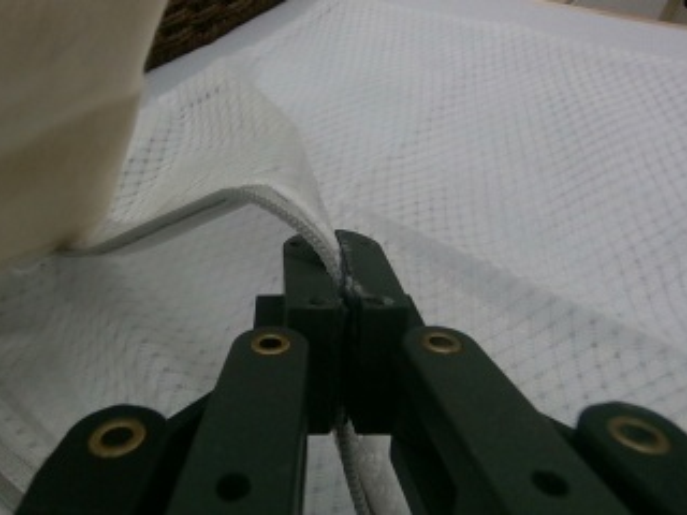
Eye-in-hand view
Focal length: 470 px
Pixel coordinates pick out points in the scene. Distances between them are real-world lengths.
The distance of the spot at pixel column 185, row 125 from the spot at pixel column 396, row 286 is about 18.7 cm.
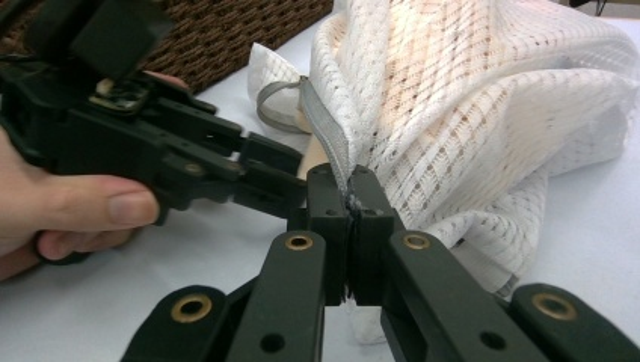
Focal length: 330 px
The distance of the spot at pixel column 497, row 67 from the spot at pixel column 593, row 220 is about 9.5 cm.
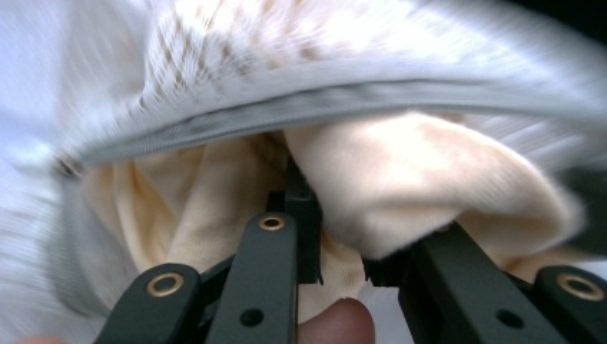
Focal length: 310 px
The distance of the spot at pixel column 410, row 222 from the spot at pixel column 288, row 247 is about 3.0 cm.
